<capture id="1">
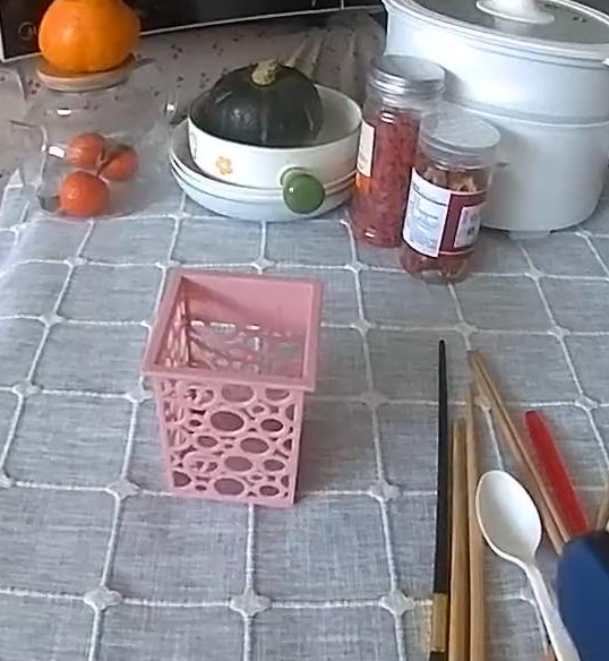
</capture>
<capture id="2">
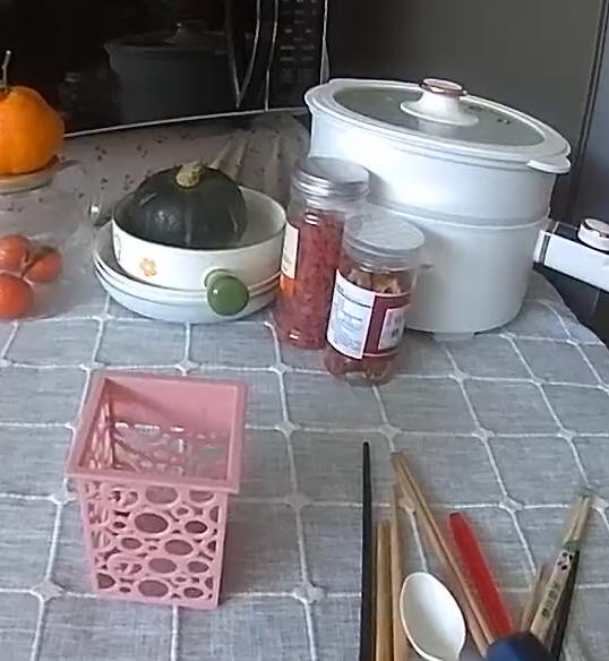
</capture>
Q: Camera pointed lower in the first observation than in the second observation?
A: yes
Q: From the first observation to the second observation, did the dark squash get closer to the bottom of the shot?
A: yes
